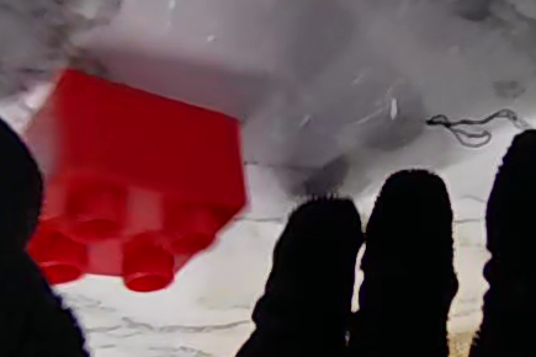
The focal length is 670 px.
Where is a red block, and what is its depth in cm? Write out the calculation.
Pixel: (138, 153)
Edges: (125, 282), (142, 91)
Size in pixels = √((142 − 125)² + (282 − 91)²) = 192 px
Physical size ≈ 3.2 cm
Depth = focal length × physical size / size in pixels = 670 × 3.2 / 192 = 11.2 cm
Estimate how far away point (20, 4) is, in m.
0.09
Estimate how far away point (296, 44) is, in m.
0.11
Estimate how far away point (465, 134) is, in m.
0.15
